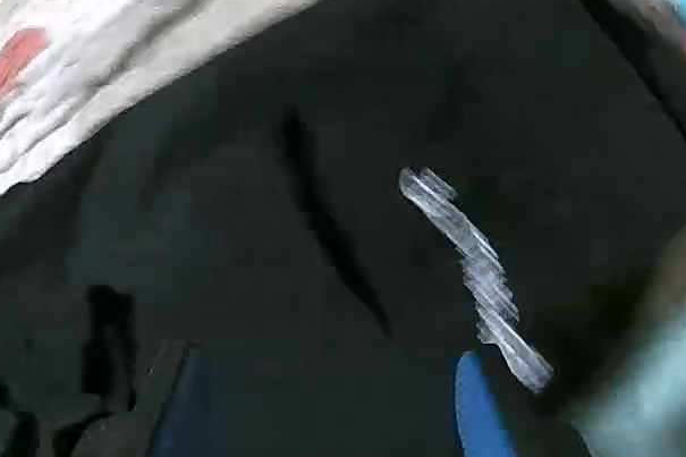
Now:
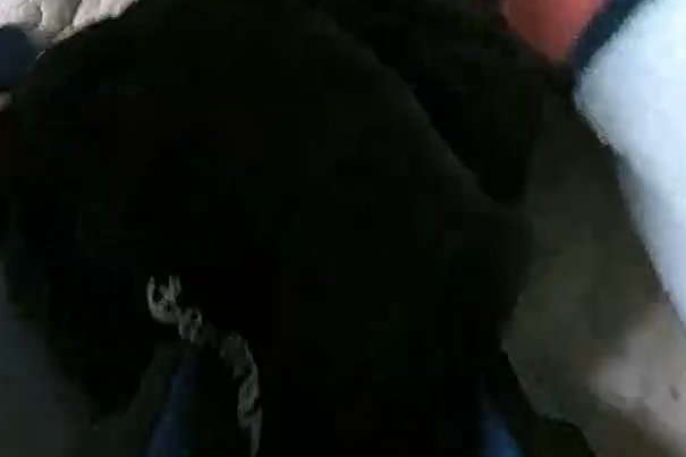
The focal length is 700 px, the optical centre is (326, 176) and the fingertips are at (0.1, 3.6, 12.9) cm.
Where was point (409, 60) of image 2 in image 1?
[646, 65]
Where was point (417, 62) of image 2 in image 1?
[650, 67]
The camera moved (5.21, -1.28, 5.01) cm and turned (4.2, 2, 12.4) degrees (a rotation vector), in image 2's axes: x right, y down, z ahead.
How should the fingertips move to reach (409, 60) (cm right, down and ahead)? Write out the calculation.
Same point in image 1: (646, 65)
Lens distortion: too large to triangulate
Depth: about 12.4 cm
Right of the camera = (x - centre x) * depth / focal length = (409 - 326) * 12.4 / 700 = 1.5 cm
Down from the camera = (y - centre y) * depth / focal length = (60 - 176) * 12.4 / 700 = -2.1 cm
From the fingertips = (right, down, depth) - fingertips = (1.5, -2.1, 12.4) - (0.1, 3.6, 12.9) = (1.4, -5.7, -0.5) cm
Would the fingertips close on that exact spot? no
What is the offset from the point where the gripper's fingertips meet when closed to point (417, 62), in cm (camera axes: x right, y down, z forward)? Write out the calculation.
Same point in image 1: (650, 67)
Lens distortion: too large to triangulate
Depth: about 12.3 cm
Right of the camera = (x - centre x) * depth / focal length = (417 - 326) * 12.3 / 700 = 1.6 cm
Down from the camera = (y - centre y) * depth / focal length = (62 - 176) * 12.3 / 700 = -2.0 cm
From the fingertips = (right, down, depth) - fingertips = (1.6, -2.0, 12.3) - (0.1, 3.6, 12.9) = (1.5, -5.6, -0.6) cm
Would the fingertips close on that exact spot? no
